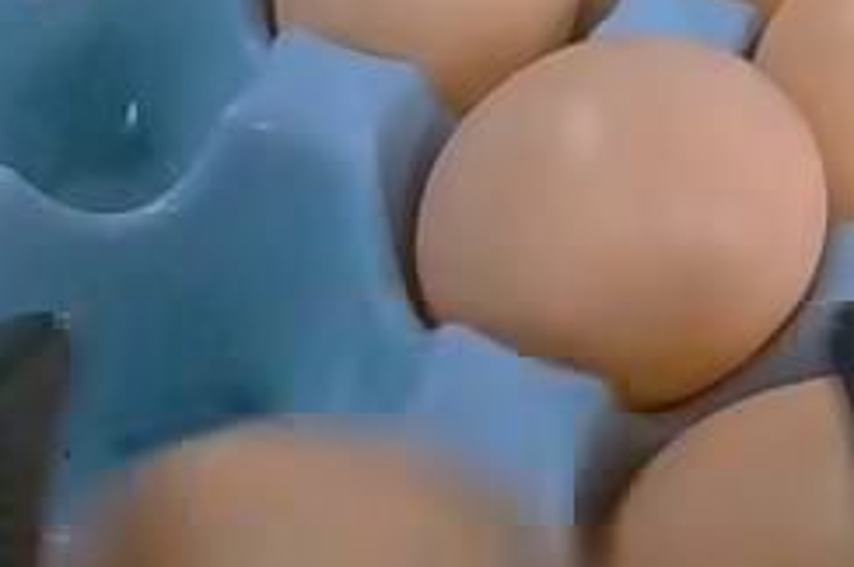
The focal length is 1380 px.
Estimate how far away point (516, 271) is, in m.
0.139
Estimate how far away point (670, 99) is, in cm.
13.8
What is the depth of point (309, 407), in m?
0.148
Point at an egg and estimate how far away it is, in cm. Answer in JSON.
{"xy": [628, 208], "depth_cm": 13.7}
